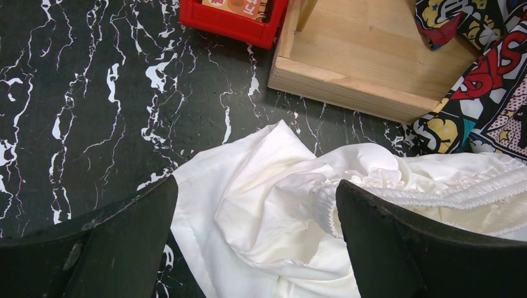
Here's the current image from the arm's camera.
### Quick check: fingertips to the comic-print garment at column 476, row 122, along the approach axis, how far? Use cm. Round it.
16 cm

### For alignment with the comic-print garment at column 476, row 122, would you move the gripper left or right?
Right

